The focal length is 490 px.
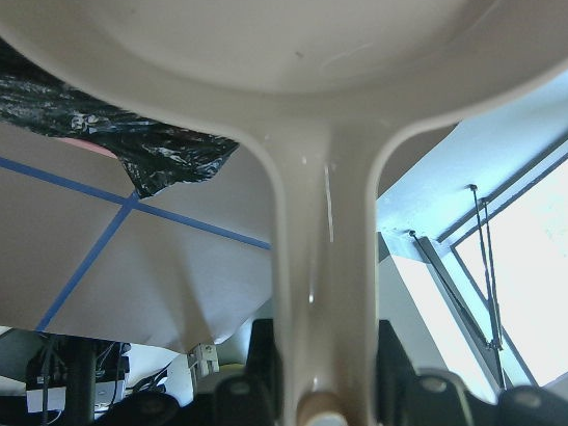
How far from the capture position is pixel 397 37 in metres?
0.185

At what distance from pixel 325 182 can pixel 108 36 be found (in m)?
0.096

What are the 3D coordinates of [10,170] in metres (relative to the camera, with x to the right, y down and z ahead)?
(-0.227, -0.035, 0.407)

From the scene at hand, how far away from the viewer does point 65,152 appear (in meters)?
0.408

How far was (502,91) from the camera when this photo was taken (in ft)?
0.457

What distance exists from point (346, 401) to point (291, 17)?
134 millimetres

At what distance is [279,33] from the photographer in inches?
7.20

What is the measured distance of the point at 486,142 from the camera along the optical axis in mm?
1663

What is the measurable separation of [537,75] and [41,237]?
45.4 cm

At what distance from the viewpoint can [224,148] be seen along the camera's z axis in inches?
12.37

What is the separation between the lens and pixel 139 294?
1.876 ft

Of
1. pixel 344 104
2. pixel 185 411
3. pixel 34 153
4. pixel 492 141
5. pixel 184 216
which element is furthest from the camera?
pixel 492 141

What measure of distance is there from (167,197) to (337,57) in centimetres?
31.9

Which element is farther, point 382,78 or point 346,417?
point 382,78

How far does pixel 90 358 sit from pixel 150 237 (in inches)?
12.10

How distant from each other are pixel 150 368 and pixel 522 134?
145.3cm

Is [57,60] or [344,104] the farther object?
[344,104]

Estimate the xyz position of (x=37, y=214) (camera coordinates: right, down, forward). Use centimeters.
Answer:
(-22.6, 0.2, 44.8)

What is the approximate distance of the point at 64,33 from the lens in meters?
0.156

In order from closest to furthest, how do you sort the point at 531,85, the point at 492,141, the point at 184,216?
the point at 531,85
the point at 184,216
the point at 492,141

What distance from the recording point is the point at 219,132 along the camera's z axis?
0.459ft

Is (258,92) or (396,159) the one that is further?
(396,159)

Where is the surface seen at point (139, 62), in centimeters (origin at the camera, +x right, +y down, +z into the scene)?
(-5.2, -5.4, 17.6)
